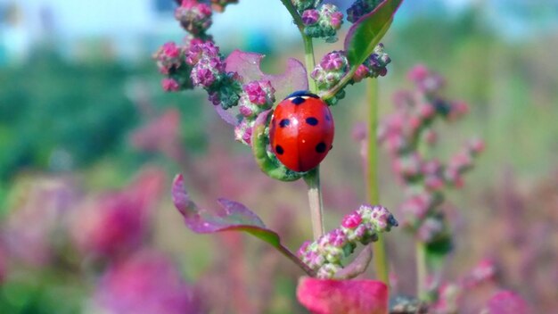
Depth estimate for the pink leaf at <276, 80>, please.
111 mm.
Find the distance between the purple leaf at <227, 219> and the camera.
103 mm.
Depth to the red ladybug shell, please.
110 mm.
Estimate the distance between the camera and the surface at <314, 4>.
107 mm.
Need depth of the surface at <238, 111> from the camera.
109 mm.
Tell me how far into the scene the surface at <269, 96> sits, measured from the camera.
107 mm.
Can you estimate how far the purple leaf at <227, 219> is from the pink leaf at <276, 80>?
15 mm.
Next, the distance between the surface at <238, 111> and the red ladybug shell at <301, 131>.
6 mm.
